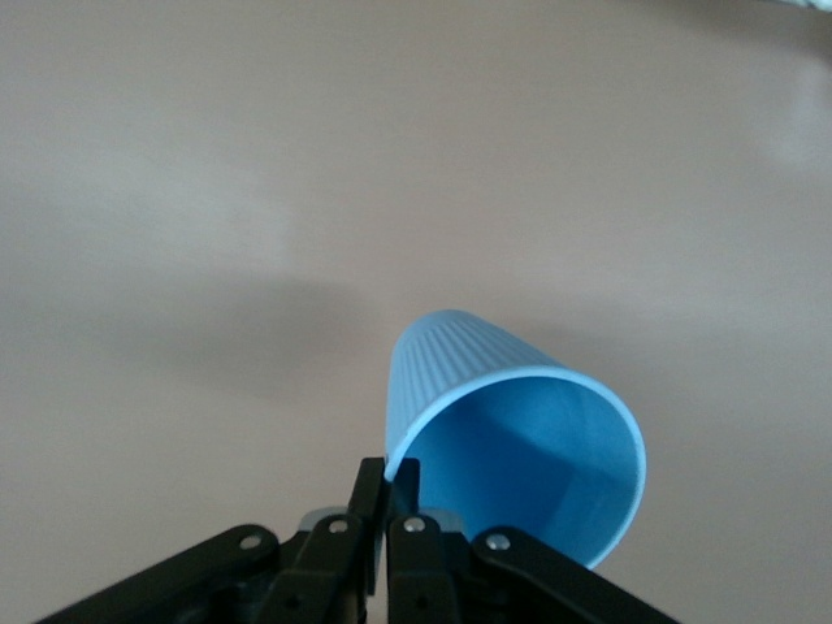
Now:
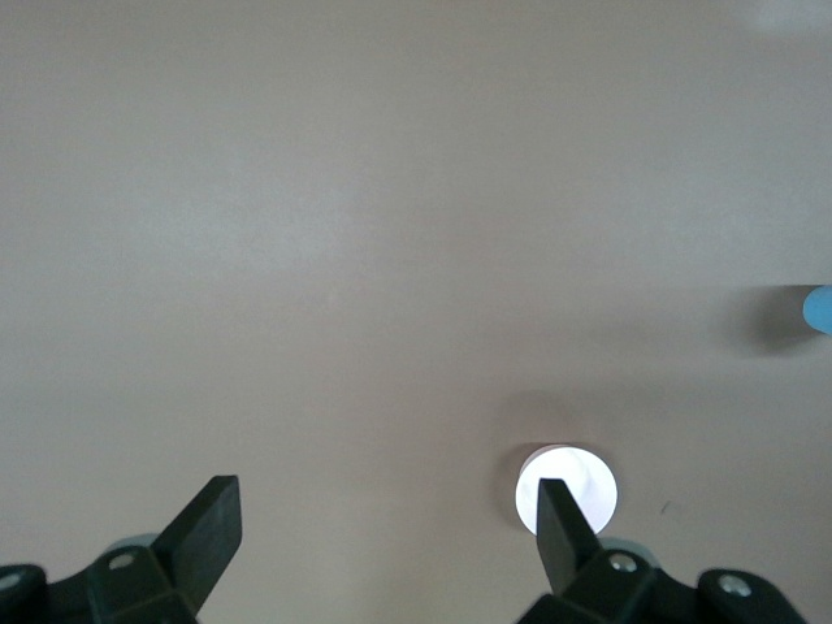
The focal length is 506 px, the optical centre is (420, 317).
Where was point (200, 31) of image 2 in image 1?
out of view
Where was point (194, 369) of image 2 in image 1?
out of view
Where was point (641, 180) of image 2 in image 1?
[579, 339]
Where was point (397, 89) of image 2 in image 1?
[222, 109]
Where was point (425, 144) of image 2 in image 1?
[253, 211]
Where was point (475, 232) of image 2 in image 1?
[307, 365]
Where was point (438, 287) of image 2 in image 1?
[233, 440]
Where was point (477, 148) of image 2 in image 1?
[336, 236]
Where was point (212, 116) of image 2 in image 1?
out of view
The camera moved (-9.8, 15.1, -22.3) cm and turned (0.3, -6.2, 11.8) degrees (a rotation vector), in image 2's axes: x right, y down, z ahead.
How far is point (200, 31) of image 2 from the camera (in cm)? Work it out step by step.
In image 1: out of view, so can't triangulate
Depth: about 58.4 cm
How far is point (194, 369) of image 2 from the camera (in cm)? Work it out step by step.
In image 1: out of view, so can't triangulate
Depth: about 62.5 cm
